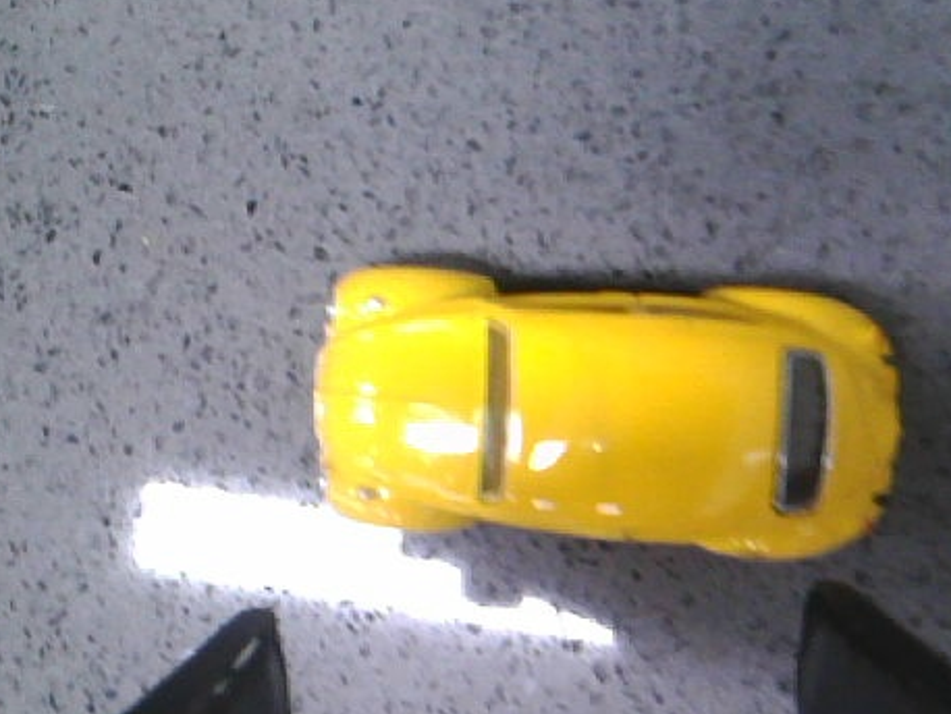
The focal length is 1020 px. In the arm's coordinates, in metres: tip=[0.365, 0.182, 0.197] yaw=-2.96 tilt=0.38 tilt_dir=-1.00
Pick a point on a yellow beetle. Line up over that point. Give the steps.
Yellow beetle: at (727, 418)
Where the gripper would land: (621, 553)
Gap right in the picture ≈ 0.021 m
Gap up in the picture ≈ 0.027 m
Picture right, in the arm's axes = (cos(yaw), sin(yaw)) = (cos(-2.96), sin(-2.96)) = (-0.984, -0.181)
Picture up, in the arm's axes = (-sin(yaw), cos(yaw)) = (0.181, -0.984)
Move = gap right × picture right + gap up × picture up = 0.021 × (-0.984, -0.181) + 0.027 × (0.181, -0.984) = (-0.016, -0.030) m
Target = tip + move = (0.365, 0.182) + (-0.016, -0.030) = (0.349, 0.152) m
Length of the move = √((-0.016)² + (-0.030)²) = 0.034 m
Lined up before moving (within 0.02 m)? 0.034 ≥ 0.02, so no
